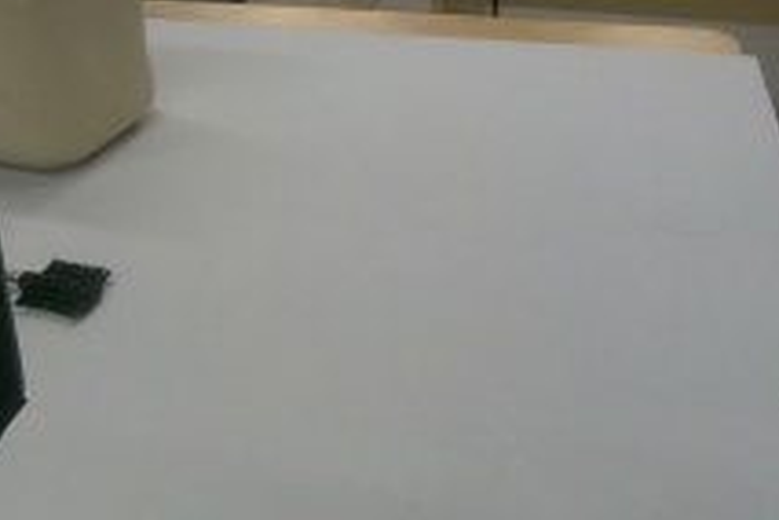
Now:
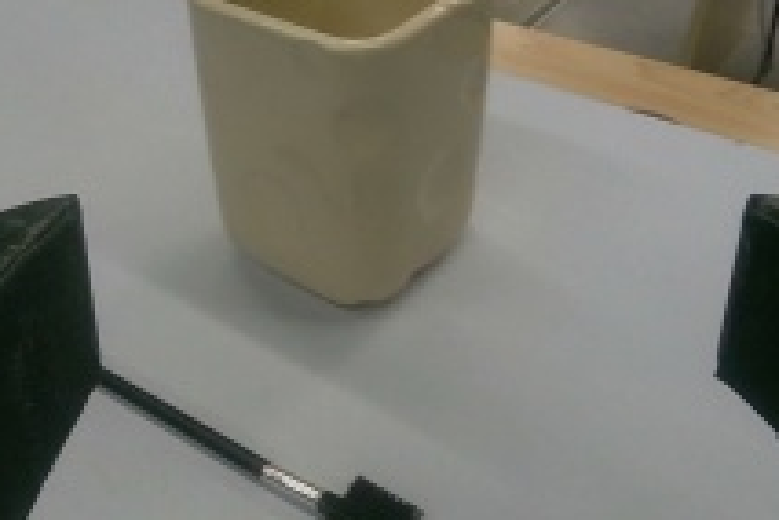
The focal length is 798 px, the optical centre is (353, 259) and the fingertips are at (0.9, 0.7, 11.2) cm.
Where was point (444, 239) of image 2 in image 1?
[131, 110]
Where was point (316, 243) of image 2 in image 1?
[6, 109]
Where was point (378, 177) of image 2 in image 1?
[40, 29]
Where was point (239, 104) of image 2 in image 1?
out of view
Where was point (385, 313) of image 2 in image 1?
[84, 171]
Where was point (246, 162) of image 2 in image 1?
out of view
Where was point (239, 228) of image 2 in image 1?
out of view
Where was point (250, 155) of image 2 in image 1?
out of view
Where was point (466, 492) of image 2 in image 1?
[152, 256]
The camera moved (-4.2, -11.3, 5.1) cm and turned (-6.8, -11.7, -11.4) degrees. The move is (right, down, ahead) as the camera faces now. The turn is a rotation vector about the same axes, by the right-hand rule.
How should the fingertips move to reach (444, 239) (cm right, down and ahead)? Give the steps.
Same point in image 1: (131, 110)
Lens distortion: small
Corrected for the turn = (131, 110) rotated by (6.8, 11.7, 11.4) degrees = (337, -9)
Disparity in y = -9 - 239 = -248 px
Pixels from centre = -9 - 259 = -268 px
Depth = (focal length × move down - pixels from centre × move ahead) / disparity = (798 × (-11.3) - (-268) × 5.1) / (-248) = (-9017.4 - (-1366.8)) / (-248) = -7650.6 / (-248) = 30.8 cm
Right of the camera = (x - centre x) × depth / focal length = (444 - 353) × 30.8 / 798 = 3.5 cm
Down from the camera = (y - centre y) × depth / focal length = (239 - 259) × 30.8 / 798 = -0.8 cm
From the fingertips = (right, down, depth) - fingertips = (3.5, -0.8, 30.8) - (0.9, 0.7, 11.2) = (2.6, -1.5, 19.6) cm
If I closed now, would that point be between the fingertips? no
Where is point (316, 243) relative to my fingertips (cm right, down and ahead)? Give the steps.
Same point in image 1: (6, 109)
Lens distortion: small
Corrected for the turn = (6, 109) rotated by (6.8, 11.7, 11.4) degrees = (221, -28)
Disparity in y = -28 - 243 = -271 px
Pixels from centre = -28 - 259 = -287 px
Depth = (focal length × move down - pixels from centre × move ahead) / disparity = (798 × (-11.3) - (-287) × 5.1) / (-271) = (-9017.4 - (-1463.7)) / (-271) = -7553.7 / (-271) = 27.9 cm
Right of the camera = (x - centre x) × depth / focal length = (316 - 353) × 27.9 / 798 = -1.3 cm
Down from the camera = (y - centre y) × depth / focal length = (243 - 259) × 27.9 / 798 = -0.6 cm
From the fingertips = (right, down, depth) - fingertips = (-1.3, -0.6, 27.9) - (0.9, 0.7, 11.2) = (-2.2, -1.3, 16.7) cm
If I closed now, would that point be between the fingertips? no
